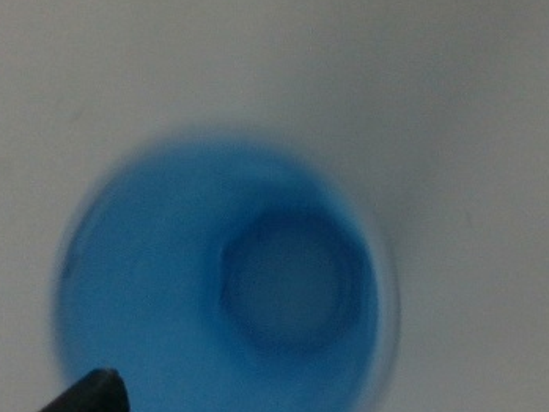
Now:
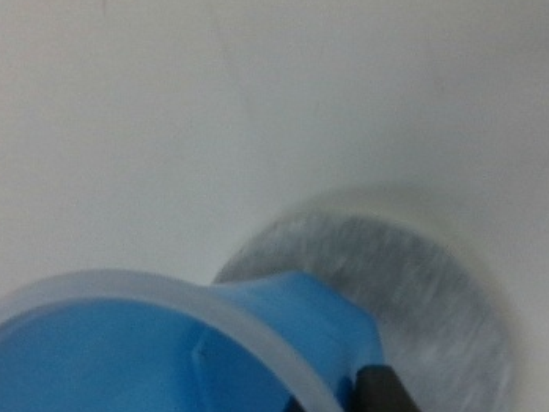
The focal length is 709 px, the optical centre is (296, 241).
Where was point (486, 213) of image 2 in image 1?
out of view
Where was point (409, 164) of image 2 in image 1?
out of view
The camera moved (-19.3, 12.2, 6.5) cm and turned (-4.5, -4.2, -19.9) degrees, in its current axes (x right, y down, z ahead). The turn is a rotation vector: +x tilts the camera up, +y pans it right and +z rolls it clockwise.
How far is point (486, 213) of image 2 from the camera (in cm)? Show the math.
In image 1: out of view, so can't triangulate
Estimated depth: about 19.1 cm
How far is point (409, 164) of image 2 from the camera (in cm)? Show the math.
In image 1: out of view, so can't triangulate
Estimated depth: about 19.6 cm
